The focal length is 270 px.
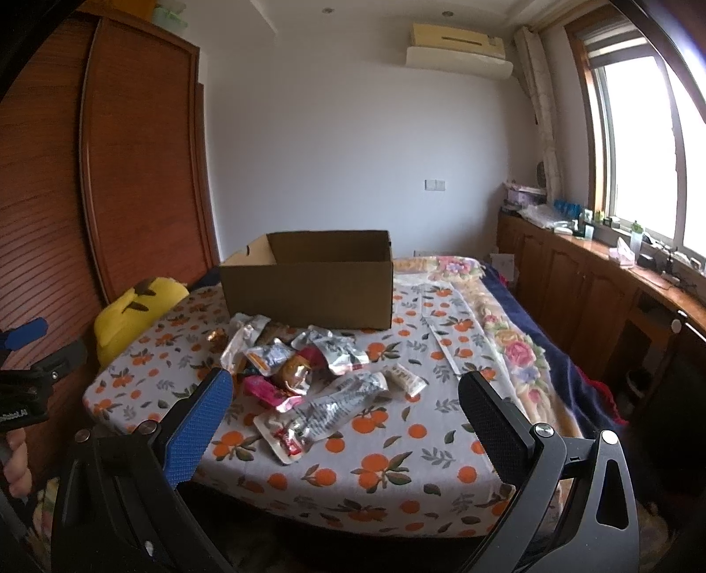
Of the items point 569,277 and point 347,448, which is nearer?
point 347,448

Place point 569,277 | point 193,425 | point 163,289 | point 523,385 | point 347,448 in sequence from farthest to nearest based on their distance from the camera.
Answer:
point 569,277 > point 163,289 > point 523,385 > point 347,448 > point 193,425

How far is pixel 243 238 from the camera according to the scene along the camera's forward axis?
2.346 metres

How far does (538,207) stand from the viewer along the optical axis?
1.563 metres

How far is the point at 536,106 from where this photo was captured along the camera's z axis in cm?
132.9

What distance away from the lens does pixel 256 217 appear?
2.256 metres

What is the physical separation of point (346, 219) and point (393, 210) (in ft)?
1.320

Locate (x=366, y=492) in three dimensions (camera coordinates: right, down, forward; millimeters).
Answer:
(20, 191, 207)

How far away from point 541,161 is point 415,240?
1434 mm

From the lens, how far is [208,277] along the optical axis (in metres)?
1.254

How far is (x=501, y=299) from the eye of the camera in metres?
1.059

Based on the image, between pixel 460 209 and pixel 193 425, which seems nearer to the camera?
pixel 193 425

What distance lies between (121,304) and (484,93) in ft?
8.908

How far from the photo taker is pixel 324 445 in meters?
0.260

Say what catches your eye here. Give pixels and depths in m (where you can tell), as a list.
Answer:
- bright window [640,146]
- floral blanket [516,348]: 0.751 m
- clear packet [327,412]
- low wooden cabinets [569,282]: 1.141 m

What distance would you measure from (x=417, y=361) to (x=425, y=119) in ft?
6.955

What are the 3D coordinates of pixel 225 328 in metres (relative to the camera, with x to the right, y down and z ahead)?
(-0.232, 0.071, 0.486)

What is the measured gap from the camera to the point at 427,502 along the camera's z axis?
0.651 feet
